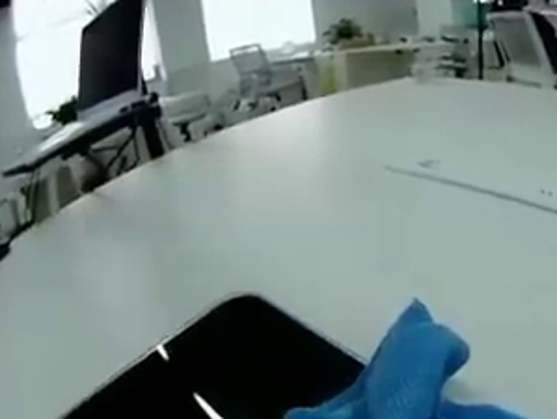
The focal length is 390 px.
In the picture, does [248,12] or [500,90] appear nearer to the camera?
[500,90]

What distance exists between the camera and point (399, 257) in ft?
0.77

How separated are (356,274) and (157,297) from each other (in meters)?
0.14

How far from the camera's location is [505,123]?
1.535 ft

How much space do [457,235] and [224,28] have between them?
16.550 feet

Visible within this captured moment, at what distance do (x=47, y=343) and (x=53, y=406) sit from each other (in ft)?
0.25

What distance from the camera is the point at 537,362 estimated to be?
13.3 centimetres

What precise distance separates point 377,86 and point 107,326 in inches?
33.72

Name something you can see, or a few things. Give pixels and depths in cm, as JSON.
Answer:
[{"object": "cloth", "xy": [414, 412], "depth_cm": 9.9}]

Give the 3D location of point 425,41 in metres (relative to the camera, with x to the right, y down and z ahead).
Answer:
(1.379, -1.796, 3.613)

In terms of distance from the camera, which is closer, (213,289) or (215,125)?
(213,289)

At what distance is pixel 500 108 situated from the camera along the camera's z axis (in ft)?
1.81

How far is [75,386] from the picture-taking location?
7.92 inches

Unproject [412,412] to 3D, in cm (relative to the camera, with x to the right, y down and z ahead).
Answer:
(3.8, 6.0, 9.9)

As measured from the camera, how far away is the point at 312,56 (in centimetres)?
398.8

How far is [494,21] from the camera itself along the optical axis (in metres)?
1.67

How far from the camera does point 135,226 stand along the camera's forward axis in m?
0.41

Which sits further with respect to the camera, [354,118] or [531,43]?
[531,43]
